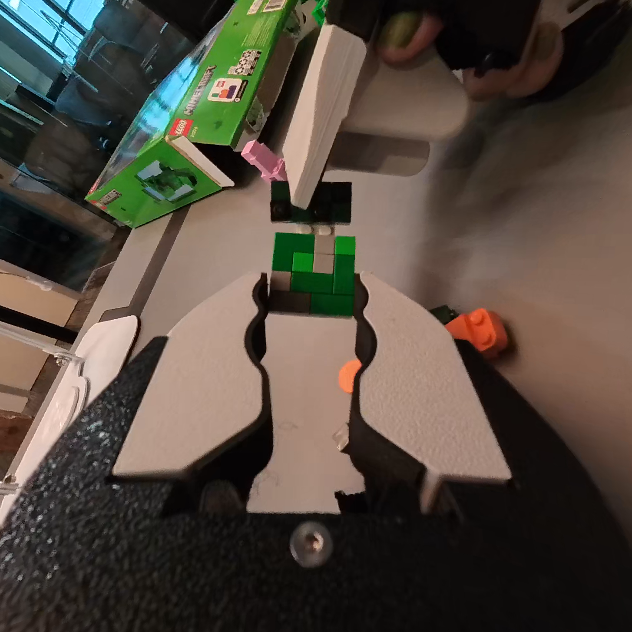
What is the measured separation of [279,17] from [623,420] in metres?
0.435

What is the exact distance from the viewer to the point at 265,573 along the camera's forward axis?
48 mm

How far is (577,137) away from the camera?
147 mm

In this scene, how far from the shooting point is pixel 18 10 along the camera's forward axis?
3.977 m

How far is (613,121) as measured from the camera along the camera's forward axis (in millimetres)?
140

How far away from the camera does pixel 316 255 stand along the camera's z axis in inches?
5.38

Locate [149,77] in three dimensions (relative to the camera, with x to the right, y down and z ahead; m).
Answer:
(-1.500, -2.149, 2.985)

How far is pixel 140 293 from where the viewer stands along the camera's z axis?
40.4 cm

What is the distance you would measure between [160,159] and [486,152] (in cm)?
31.2

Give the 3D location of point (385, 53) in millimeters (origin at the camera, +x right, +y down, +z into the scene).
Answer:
(23, -87, 112)

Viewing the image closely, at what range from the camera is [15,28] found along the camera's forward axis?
13.415 feet

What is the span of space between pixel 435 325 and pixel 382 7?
4.03 inches

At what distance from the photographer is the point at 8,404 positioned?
2894 millimetres

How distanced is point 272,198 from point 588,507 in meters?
0.125

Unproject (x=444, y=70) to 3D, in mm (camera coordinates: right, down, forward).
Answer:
(44, -86, 119)

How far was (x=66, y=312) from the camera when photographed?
325.9cm

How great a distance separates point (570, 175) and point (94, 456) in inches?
7.24

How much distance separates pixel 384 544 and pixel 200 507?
0.096 feet
